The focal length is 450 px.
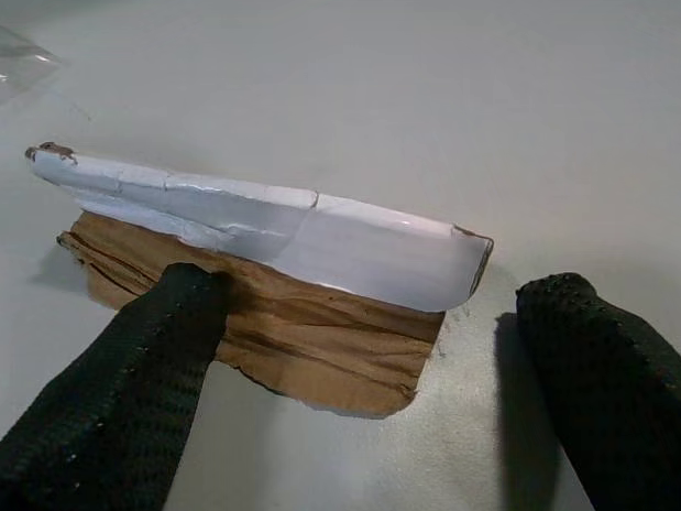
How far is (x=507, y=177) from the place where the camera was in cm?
12.2

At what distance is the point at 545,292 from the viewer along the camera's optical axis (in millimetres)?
85

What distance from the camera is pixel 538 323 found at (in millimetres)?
86

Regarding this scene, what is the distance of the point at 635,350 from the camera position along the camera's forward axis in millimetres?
64

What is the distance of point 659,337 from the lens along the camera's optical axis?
6.8 cm

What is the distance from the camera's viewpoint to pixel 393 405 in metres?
0.09

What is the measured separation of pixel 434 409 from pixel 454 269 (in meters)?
0.03

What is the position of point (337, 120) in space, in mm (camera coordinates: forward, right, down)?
(136, -1, -41)

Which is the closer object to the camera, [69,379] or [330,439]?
[69,379]

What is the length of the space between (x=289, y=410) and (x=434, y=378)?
3.1 cm

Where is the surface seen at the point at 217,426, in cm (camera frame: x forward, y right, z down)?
(9.5, -2.6, 3.6)

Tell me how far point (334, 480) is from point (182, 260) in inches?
2.23

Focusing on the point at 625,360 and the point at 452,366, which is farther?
the point at 452,366

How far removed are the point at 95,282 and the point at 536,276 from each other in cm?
10.6

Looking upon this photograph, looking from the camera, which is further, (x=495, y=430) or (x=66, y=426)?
(x=495, y=430)

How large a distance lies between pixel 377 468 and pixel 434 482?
1.1 centimetres

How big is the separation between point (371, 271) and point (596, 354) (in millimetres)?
40

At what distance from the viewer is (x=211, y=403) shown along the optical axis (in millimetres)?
98

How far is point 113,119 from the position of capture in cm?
14.0

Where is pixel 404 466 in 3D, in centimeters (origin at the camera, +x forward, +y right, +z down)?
(8.8, 1.3, 4.1)

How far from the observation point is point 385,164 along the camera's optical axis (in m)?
0.13
